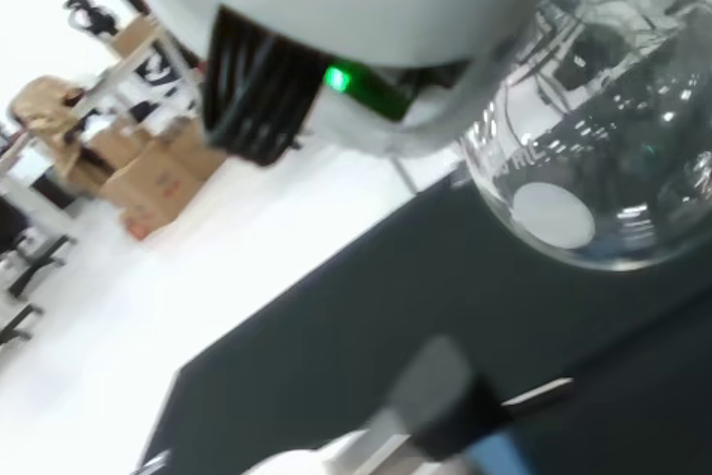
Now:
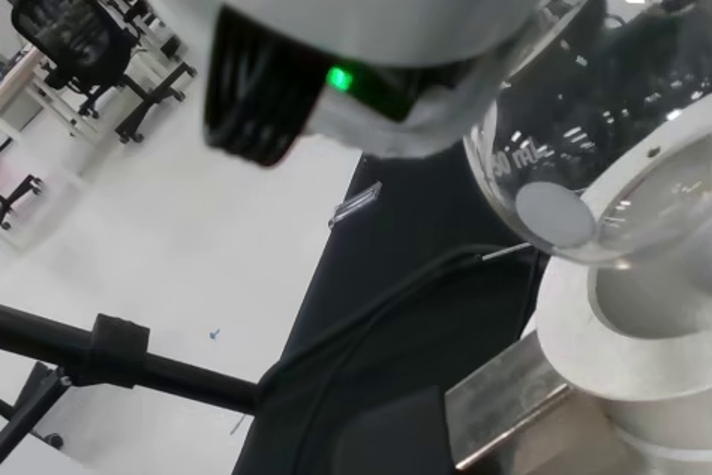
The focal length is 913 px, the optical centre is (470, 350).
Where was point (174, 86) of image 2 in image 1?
[23, 322]
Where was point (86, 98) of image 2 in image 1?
out of view
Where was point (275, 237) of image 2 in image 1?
[125, 468]
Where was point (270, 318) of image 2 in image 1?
out of view
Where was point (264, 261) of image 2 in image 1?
out of view
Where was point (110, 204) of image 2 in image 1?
out of view
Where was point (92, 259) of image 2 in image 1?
out of view
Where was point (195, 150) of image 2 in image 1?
[44, 385]
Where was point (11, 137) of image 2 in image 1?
out of view
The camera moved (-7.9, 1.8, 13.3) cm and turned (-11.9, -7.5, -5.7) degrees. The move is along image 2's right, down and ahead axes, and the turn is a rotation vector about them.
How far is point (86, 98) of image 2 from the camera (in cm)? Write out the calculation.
Match in image 1: out of view, so can't triangulate
Depth ≈ 526.2 cm
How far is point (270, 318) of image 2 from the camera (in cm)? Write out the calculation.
Match in image 1: out of view, so can't triangulate
Depth ≈ 238.3 cm
